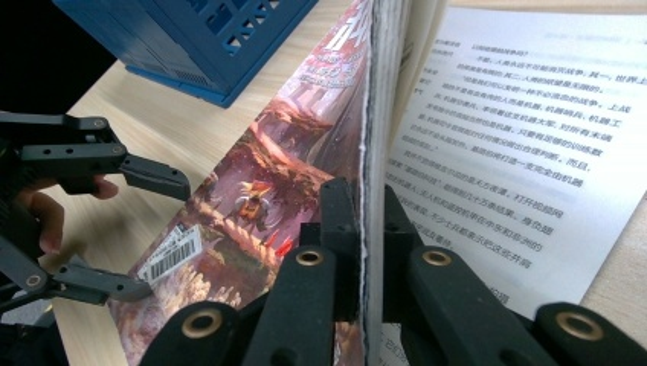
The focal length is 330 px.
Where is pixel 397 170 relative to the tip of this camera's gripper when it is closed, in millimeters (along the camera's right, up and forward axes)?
(27, 13, 46)

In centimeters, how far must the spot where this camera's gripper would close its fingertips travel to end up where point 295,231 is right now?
5.4

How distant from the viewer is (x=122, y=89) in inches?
15.26

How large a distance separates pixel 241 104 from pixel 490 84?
0.17 m

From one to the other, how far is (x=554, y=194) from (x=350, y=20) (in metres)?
0.19

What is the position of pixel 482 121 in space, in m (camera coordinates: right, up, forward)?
(0.073, 0.028, 0.152)

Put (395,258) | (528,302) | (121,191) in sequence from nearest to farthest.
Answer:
1. (395,258)
2. (528,302)
3. (121,191)

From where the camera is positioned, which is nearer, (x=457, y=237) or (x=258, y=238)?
(x=457, y=237)

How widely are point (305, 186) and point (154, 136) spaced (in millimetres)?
185

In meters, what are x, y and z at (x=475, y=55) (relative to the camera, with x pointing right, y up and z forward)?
(0.080, 0.067, 0.174)

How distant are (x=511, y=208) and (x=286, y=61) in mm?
193

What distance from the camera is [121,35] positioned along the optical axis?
293mm

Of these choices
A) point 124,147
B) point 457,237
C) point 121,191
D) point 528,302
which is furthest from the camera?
point 121,191

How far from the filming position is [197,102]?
11.23 inches

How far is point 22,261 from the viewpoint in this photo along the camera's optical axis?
0.502 feet

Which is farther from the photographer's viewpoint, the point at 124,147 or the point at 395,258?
the point at 124,147

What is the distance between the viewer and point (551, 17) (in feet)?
0.54

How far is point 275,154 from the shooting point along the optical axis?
7.76 inches

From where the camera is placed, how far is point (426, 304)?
2.43 inches

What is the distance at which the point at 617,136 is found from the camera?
0.12m

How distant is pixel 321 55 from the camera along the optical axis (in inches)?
9.34

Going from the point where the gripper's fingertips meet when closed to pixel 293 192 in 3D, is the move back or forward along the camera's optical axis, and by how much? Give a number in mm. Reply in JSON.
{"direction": "forward", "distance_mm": 62}

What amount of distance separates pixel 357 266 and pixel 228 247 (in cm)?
11.4

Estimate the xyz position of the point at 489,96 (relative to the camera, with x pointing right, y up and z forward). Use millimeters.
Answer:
(79, 41, 157)

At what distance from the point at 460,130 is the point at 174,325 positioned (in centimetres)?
14.2

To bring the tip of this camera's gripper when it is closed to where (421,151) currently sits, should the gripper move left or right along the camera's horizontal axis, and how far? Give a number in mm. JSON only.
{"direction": "right", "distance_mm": 38}

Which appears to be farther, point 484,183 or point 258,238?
point 258,238
